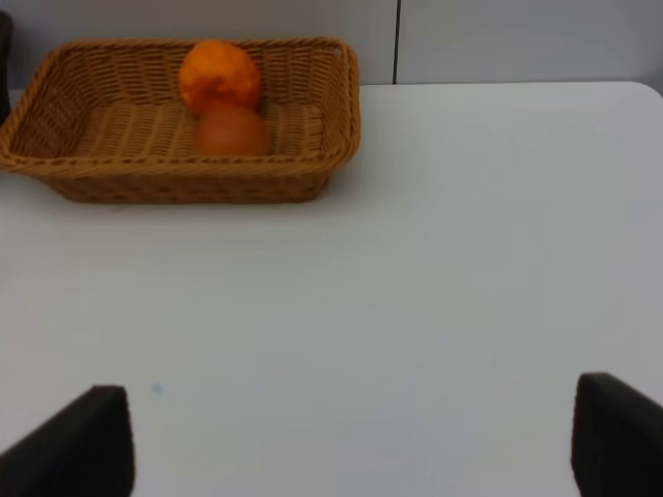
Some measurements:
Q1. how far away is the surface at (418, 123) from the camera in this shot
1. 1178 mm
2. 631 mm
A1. 2. 631 mm

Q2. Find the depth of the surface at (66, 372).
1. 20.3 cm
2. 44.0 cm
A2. 2. 44.0 cm

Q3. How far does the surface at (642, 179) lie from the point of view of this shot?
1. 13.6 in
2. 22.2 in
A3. 2. 22.2 in

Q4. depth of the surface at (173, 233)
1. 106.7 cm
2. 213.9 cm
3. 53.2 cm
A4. 3. 53.2 cm

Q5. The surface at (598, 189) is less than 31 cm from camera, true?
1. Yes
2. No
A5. 2. No

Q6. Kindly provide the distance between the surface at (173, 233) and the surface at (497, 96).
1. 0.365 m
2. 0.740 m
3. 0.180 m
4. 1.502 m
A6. 1. 0.365 m

